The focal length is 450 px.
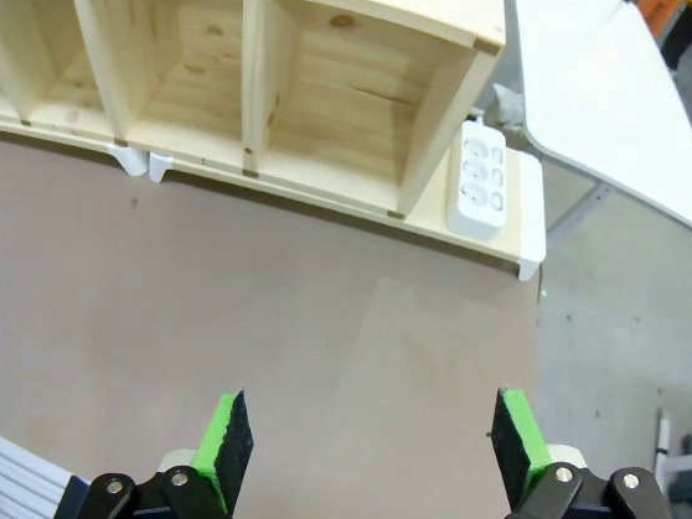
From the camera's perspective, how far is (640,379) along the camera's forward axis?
159.1cm

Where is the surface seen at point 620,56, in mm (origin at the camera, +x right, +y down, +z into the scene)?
(807, -616, 1060)

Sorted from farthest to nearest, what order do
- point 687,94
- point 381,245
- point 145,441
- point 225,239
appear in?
point 687,94 → point 381,245 → point 225,239 → point 145,441

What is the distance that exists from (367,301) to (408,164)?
0.185 metres

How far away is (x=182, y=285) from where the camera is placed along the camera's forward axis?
1.740 ft

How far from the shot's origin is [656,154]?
87.6cm

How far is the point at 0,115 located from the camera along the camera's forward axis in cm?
51.9

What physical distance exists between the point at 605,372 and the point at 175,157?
174.8 centimetres

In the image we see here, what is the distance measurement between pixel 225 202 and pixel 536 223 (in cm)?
43.9

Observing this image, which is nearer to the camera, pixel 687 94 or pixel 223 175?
pixel 223 175

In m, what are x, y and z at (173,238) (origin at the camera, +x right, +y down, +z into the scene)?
(-0.225, -0.029, 0.555)

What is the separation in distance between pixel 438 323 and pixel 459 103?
29.5cm

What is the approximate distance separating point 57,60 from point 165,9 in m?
0.205

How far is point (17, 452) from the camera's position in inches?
15.66

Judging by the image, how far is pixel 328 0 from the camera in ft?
1.038

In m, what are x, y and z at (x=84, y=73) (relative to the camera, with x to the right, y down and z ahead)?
(-0.401, -0.288, 0.566)

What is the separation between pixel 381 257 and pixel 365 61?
26.9 centimetres

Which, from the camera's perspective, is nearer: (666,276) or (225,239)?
(225,239)

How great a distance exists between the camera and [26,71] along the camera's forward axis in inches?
18.69

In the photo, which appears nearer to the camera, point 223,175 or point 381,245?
point 223,175

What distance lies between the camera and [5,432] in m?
0.403

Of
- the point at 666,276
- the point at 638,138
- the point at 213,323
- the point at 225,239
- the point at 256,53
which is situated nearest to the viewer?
the point at 256,53

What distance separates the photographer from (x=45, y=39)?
48.6 centimetres
